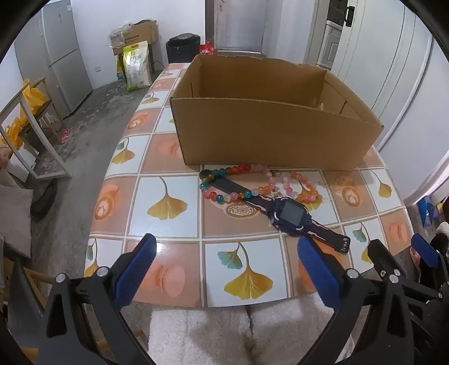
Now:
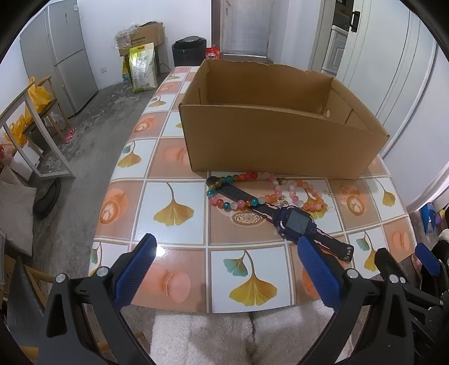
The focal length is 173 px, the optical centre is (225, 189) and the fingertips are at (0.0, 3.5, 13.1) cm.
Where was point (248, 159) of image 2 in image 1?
[241, 152]
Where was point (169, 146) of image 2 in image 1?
[162, 141]
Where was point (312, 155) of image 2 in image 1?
[305, 146]
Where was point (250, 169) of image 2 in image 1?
[243, 161]
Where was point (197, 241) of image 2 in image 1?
[191, 234]
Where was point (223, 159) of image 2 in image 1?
[216, 152]
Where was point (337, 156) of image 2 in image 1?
[331, 146]
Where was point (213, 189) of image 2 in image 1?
[206, 182]
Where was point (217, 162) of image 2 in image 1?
[210, 155]
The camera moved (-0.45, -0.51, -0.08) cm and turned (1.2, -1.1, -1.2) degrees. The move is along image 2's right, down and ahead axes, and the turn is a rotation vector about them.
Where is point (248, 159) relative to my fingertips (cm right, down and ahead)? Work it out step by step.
Match in image 1: (241, 152)
Lens distortion: small
Corrected for the turn = (241, 152) rotated by (-1.2, 1.1, 1.2) degrees = (245, 156)
Disparity in x = 245 - 248 = -3 px, too small to triangulate
Depth by eye ~ 22.4 cm
Right of the camera = (x - centre x) * depth / focal length = (248 - 225) * 22.4 / 173 = 3.0 cm
Down from the camera = (y - centre y) * depth / focal length = (159 - 189) * 22.4 / 173 = -3.9 cm
From the fingertips = (right, down, depth) - fingertips = (3.0, -3.9, 22.4) - (0.0, 3.5, 13.1) = (3.0, -7.4, 9.3) cm
Would closing now pinch that exact spot? no
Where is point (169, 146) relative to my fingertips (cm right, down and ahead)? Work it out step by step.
Match in image 1: (162, 141)
Lens distortion: small
Corrected for the turn = (162, 141) rotated by (-1.2, 1.1, 1.2) degrees = (167, 144)
Disparity in x = 167 - 169 = -2 px, too small to triangulate
Depth by eye ~ 27.8 cm
Right of the camera ~ -9.5 cm
Down from the camera ~ -7.2 cm
From the fingertips = (right, down, depth) - fingertips = (-9.5, -7.2, 27.8) - (0.0, 3.5, 13.1) = (-9.5, -10.7, 14.7) cm
Would closing now pinch that exact spot? no
